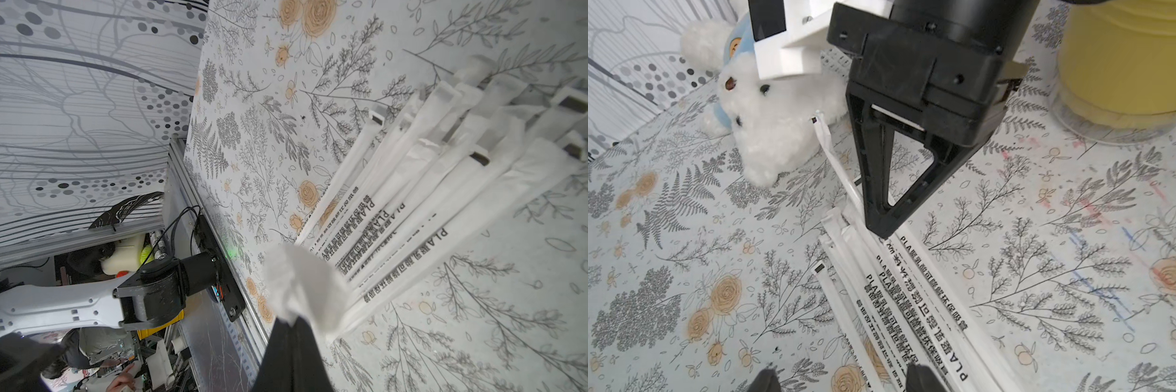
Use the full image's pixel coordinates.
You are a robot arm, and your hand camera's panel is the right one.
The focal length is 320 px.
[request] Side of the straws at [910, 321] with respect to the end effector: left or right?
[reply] right
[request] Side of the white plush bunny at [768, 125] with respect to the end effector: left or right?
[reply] left
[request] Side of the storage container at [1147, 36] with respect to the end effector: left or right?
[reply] right
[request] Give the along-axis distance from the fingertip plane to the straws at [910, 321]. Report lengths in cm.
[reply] roughly 13.1 centimetres
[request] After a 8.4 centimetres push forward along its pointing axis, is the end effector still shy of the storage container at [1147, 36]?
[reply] yes
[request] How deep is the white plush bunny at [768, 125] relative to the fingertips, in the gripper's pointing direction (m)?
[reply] roughly 0.255 metres
